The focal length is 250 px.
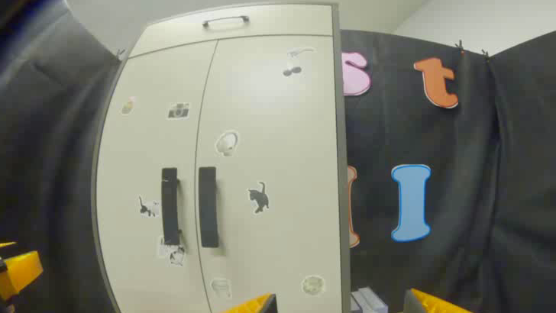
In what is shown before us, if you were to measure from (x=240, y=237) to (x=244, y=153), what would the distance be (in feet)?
0.556

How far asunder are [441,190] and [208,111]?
2.691 ft

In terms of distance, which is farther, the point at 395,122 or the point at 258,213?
the point at 395,122

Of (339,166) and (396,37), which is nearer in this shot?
(339,166)

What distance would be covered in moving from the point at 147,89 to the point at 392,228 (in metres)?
0.906

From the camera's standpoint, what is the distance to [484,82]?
745mm

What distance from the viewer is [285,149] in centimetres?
43.8

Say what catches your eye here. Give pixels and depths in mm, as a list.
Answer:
- beige double-door shoe cabinet [260,142]: 445 mm

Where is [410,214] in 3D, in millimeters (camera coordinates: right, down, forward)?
(469, 227, 753)

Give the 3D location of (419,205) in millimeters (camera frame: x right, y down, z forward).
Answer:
(503, 191, 750)

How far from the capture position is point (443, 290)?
0.669 m

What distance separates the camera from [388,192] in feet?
2.565

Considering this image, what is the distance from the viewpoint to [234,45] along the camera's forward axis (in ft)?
1.680

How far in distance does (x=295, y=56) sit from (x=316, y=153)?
9.77 inches

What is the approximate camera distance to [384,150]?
80.3cm

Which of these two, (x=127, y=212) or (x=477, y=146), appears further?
(x=477, y=146)

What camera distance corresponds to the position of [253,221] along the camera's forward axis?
1.363 ft

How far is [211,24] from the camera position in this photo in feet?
1.755
